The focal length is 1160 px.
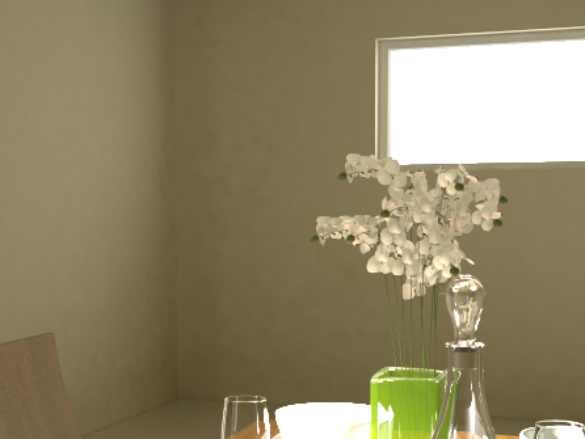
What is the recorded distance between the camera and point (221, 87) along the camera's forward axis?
7.81m

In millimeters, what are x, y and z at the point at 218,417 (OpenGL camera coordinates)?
(-464, -1244, -7234)

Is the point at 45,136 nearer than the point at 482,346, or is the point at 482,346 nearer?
the point at 482,346

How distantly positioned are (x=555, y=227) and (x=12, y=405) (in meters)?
5.20

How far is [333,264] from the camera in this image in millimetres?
7595

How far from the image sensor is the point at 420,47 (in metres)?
7.51

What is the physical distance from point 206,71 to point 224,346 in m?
1.85

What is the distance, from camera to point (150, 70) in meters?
7.49

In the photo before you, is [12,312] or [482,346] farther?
[12,312]

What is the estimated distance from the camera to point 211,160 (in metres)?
7.84

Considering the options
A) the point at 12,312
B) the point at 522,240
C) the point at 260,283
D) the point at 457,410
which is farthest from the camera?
the point at 260,283

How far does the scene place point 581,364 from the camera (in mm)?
7143

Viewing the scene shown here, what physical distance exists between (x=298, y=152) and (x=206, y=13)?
1.13 metres

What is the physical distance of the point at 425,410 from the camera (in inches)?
72.8

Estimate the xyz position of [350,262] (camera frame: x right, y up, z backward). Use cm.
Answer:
(37, -28, -756)

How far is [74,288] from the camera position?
647 cm

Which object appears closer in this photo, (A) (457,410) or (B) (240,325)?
(A) (457,410)

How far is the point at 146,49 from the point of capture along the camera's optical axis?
7.43m

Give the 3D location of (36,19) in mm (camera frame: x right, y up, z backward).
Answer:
(-1346, 1052, -6097)

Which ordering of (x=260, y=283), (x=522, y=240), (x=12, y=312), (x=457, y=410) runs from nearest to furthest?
1. (x=457, y=410)
2. (x=12, y=312)
3. (x=522, y=240)
4. (x=260, y=283)

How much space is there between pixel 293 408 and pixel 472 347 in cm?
92

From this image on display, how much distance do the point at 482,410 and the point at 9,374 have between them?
1.30 metres

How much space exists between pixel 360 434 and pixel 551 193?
17.1ft
